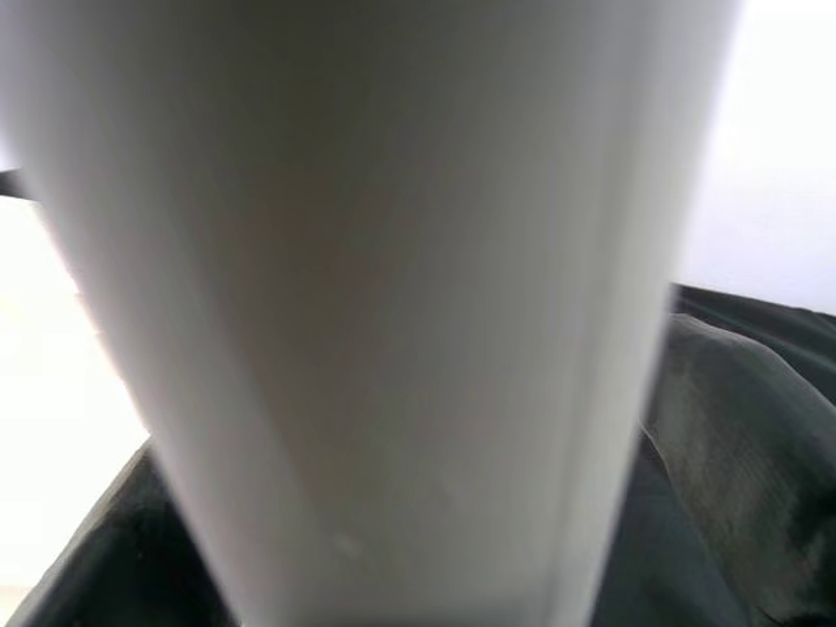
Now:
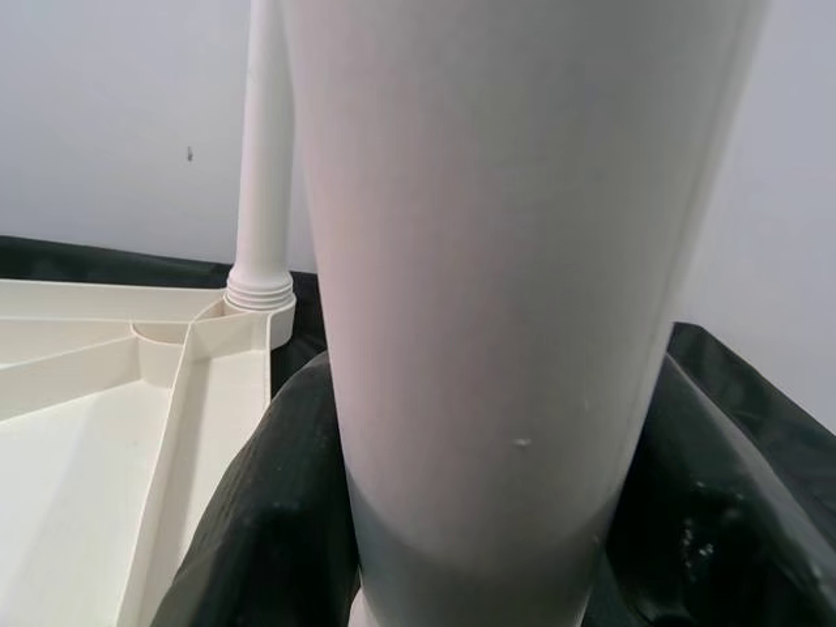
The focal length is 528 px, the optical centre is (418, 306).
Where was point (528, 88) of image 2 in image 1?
out of view
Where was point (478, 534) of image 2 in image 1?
out of view
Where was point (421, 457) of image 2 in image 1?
out of view
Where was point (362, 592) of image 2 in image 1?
out of view
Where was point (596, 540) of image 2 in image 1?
on the gripper
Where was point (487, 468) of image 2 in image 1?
out of view
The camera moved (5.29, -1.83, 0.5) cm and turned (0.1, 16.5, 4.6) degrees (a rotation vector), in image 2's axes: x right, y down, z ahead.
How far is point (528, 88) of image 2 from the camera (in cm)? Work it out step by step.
Match in image 1: out of view, so can't triangulate
Depth by eye ≈ 4.4 cm
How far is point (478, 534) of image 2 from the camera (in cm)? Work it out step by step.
Match in image 1: out of view, so can't triangulate
Depth by eye ≈ 5.6 cm
